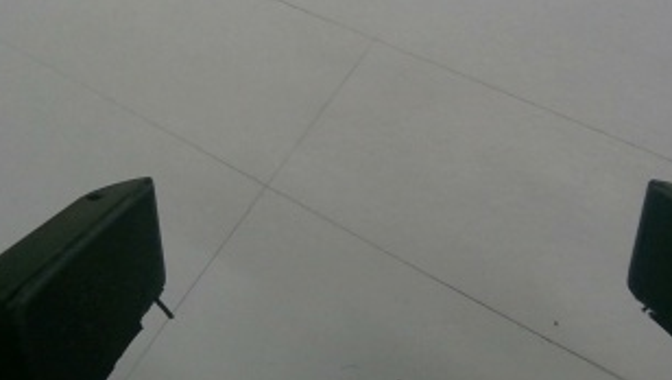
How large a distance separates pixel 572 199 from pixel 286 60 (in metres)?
0.143

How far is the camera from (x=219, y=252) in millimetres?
192

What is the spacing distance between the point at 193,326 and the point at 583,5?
0.769 ft

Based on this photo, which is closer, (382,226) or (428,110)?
(382,226)

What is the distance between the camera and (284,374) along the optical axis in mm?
170

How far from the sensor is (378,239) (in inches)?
7.41

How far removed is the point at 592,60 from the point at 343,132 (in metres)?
0.123

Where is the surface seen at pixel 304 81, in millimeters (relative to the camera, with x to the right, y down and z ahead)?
(-15, -51, 224)

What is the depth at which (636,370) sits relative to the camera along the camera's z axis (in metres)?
0.161

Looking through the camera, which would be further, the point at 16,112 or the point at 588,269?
the point at 16,112

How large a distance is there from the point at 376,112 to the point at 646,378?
143mm

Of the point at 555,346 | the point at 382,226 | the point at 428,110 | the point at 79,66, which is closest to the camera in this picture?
the point at 555,346

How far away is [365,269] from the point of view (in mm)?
183

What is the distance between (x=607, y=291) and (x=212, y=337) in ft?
0.480

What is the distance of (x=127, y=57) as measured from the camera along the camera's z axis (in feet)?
0.783

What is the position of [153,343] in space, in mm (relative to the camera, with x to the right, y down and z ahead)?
(-67, 56, 178)

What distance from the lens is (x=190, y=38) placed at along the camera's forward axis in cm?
24.1

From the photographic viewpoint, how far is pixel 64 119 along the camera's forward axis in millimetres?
225

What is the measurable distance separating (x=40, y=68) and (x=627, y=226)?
0.918 ft

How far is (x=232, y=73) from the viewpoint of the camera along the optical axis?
0.230 meters

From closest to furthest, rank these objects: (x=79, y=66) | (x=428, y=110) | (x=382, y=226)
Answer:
(x=382, y=226)
(x=428, y=110)
(x=79, y=66)

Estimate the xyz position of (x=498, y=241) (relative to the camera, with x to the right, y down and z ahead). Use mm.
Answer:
(63, 20, 184)

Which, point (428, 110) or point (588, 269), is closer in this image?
point (588, 269)
